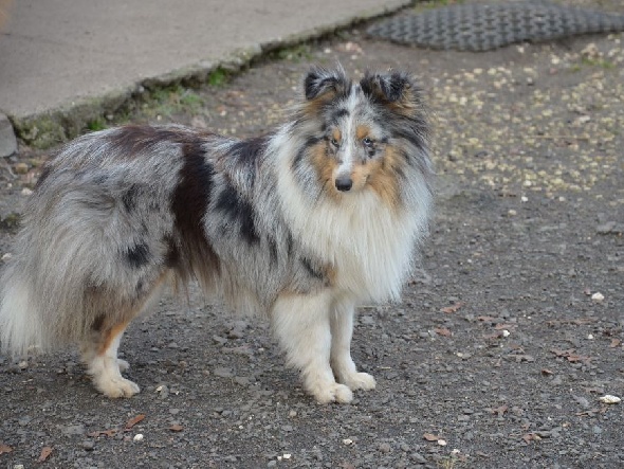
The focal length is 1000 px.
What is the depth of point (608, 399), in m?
4.699
